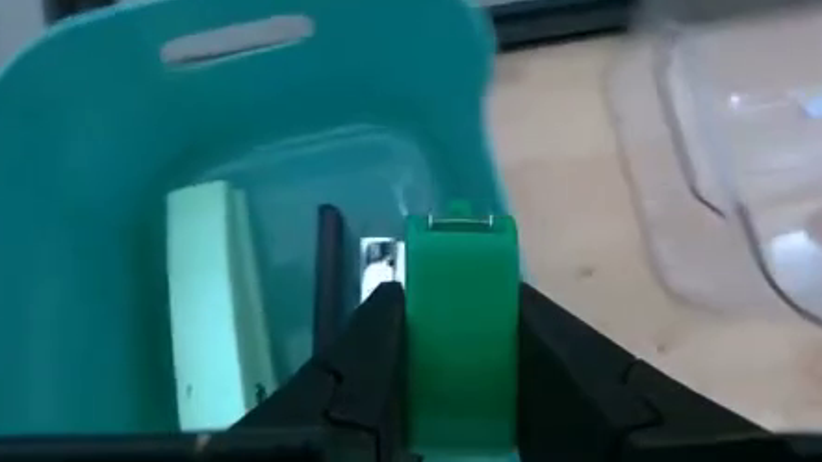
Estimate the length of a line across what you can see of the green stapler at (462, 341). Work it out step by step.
Real size ≈ 3.5 cm
Edges: (462, 218), (462, 455)
Size in the image = 455 − 218 = 237 px
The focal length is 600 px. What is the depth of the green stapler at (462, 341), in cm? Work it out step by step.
Depth = focal length × real size / size in the image = 600 × 3.5 / 237 = 8.9 cm
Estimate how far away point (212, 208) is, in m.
0.274
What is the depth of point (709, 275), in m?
0.302
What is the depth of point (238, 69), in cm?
25.7
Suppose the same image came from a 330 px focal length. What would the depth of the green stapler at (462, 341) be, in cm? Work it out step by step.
Depth = focal length × real size / size in the image = 330 × 3.5 / 237 = 4.9 cm
